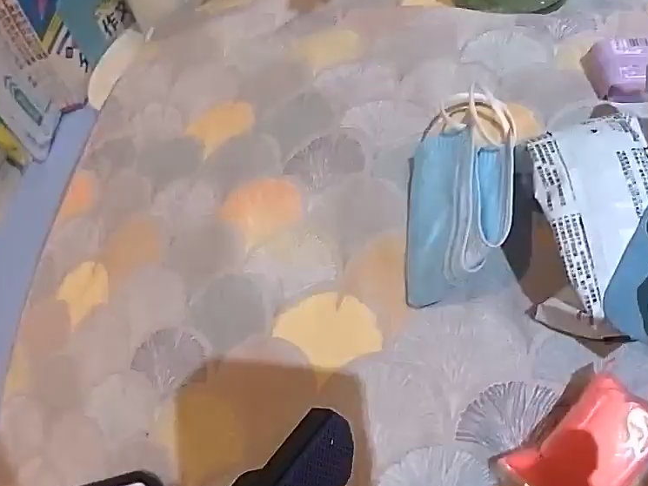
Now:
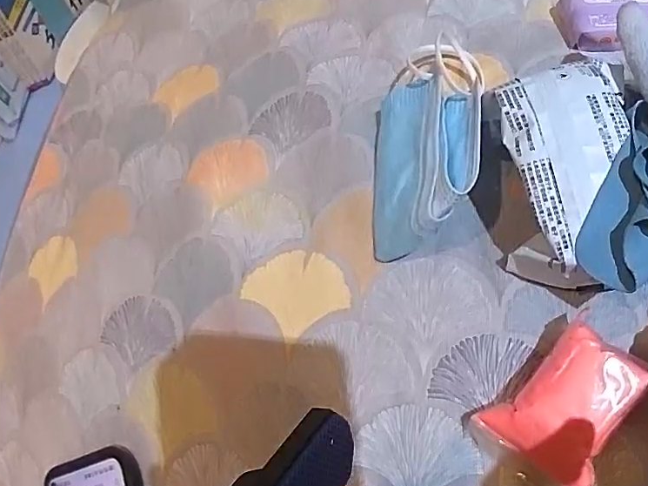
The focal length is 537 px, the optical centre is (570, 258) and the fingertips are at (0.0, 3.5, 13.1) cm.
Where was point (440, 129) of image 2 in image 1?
[473, 180]
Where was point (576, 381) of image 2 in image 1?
[601, 429]
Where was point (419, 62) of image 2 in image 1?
[452, 109]
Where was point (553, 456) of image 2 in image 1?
out of view
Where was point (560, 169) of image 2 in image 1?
[590, 224]
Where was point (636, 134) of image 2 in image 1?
out of view
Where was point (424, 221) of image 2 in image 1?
[457, 271]
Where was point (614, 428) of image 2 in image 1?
[636, 476]
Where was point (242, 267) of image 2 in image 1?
[274, 305]
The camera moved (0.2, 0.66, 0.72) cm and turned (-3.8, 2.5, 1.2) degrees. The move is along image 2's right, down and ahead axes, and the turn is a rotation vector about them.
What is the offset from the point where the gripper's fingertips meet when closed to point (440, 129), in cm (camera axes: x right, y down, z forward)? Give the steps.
In image 1: (473, 180)
Lens distortion: too large to triangulate
Depth ~ 22.1 cm
Right of the camera ~ -5.6 cm
Down from the camera ~ -5.6 cm
From the fingertips = (right, down, depth) - fingertips = (-5.6, -5.6, 22.1) - (0.0, 3.5, 13.1) = (-5.6, -9.1, 9.0) cm
Between the fingers? no
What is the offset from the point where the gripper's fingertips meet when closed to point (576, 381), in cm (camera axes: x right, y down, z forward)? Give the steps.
In image 1: (601, 429)
Lens distortion: small
Corrected for the turn = (601, 429) rotated by (3.8, -2.5, -1.2) degrees = (580, 390)
Shift in y = 390 - 381 = 9 px, too small to triangulate
Depth ~ 19.5 cm
Right of the camera = (x - centre x) * depth / focal length = (576 - 570) * 19.5 / 537 = 0.2 cm
Down from the camera = (y - centre y) * depth / focal length = (381 - 258) * 19.5 / 537 = 4.5 cm
From the fingertips = (right, down, depth) - fingertips = (0.2, 4.5, 19.5) - (0.0, 3.5, 13.1) = (0.2, 1.0, 6.4) cm
Between the fingers? no
